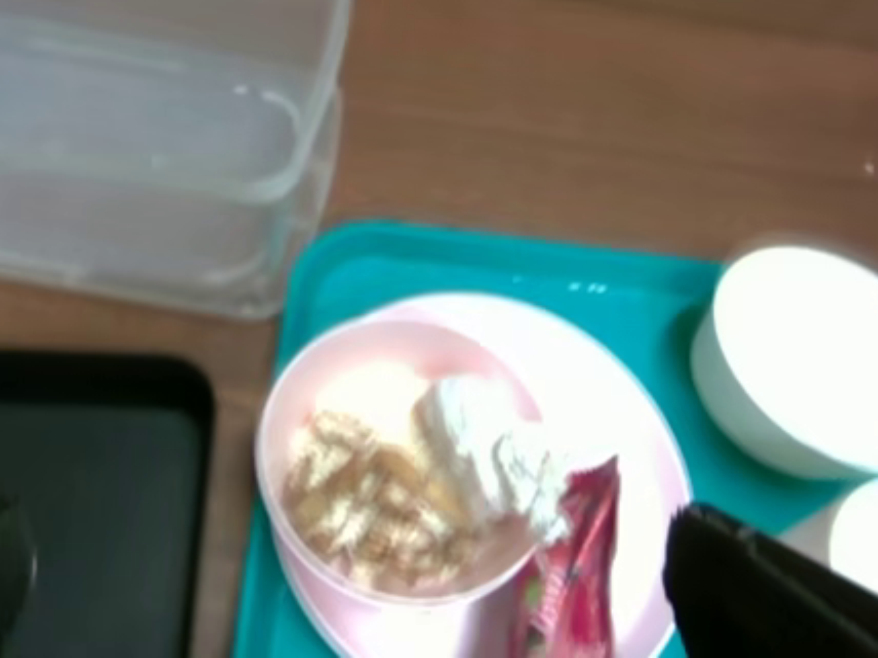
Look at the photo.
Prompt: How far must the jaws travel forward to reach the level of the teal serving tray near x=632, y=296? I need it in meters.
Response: 0.267

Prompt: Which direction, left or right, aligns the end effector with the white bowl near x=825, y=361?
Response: right

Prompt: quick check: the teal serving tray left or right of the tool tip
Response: right

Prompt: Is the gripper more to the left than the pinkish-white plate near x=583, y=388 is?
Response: yes

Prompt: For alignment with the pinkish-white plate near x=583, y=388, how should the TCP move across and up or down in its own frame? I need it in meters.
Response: right 0.116 and down 0.117

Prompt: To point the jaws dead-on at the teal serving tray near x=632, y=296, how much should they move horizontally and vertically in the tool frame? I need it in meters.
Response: right 0.160 and down 0.096

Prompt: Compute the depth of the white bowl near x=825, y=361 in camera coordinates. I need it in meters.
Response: 0.352

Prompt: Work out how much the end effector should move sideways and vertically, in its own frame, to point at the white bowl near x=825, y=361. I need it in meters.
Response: right 0.254 and down 0.116

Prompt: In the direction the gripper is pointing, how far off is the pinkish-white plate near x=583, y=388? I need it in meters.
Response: 0.206

